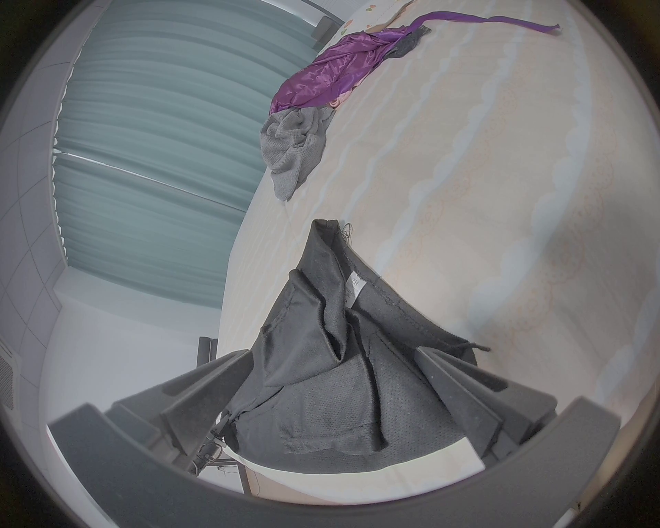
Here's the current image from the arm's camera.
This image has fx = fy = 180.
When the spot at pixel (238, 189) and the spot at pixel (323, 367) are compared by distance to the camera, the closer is the spot at pixel (323, 367).
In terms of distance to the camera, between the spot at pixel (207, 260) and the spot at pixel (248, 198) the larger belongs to the spot at pixel (207, 260).
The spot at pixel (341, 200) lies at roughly 203 mm from the camera.
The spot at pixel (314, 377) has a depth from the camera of 145 mm.
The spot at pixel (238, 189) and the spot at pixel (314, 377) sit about 1694 mm from each other.
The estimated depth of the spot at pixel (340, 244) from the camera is 175 mm.
